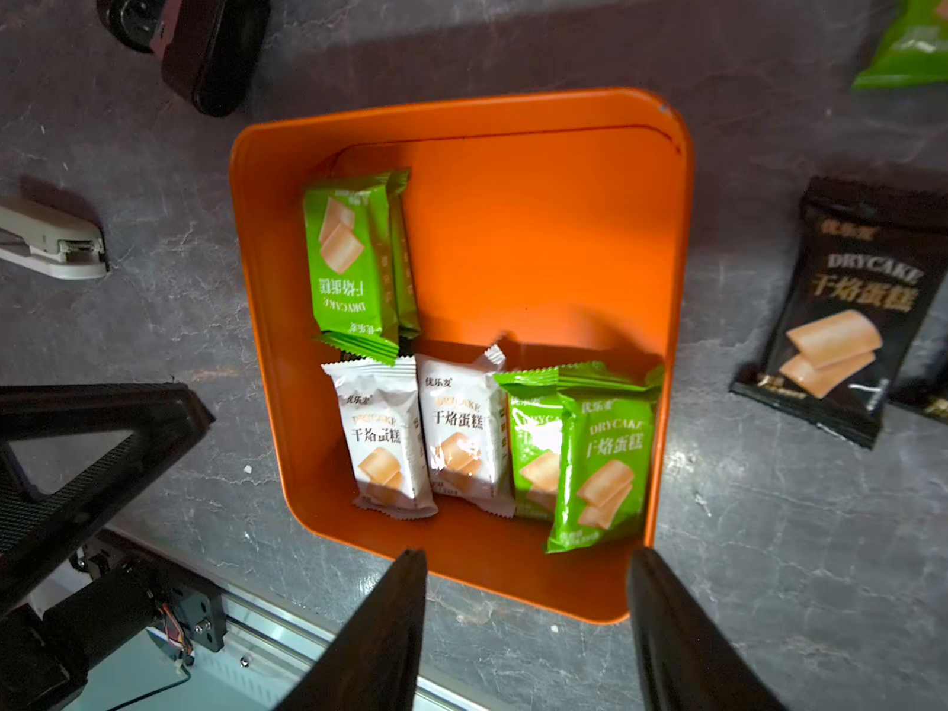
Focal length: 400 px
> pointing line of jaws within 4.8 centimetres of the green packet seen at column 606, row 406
Yes
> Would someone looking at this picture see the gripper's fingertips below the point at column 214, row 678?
No.
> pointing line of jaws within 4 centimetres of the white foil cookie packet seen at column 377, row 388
No
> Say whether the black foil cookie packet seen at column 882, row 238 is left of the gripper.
No
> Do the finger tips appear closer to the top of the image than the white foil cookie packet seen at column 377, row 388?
No.
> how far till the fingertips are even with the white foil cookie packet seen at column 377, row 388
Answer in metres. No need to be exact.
0.12 metres.
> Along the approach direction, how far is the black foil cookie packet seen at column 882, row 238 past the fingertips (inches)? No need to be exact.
Around 3 inches to go.
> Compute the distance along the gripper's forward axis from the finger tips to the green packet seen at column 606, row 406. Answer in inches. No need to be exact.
I'd say 3 inches.
